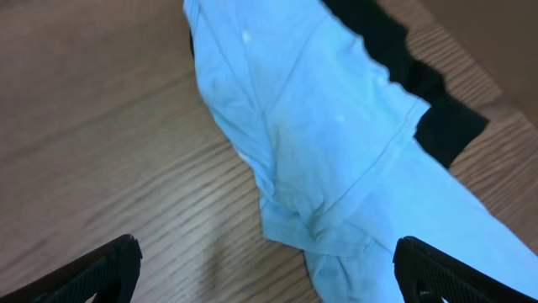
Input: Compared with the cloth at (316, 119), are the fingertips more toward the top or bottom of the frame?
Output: Bottom.
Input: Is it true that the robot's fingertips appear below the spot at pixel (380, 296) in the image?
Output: No.
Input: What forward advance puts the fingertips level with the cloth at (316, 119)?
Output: 0.183 m.
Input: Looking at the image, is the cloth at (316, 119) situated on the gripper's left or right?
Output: Right.
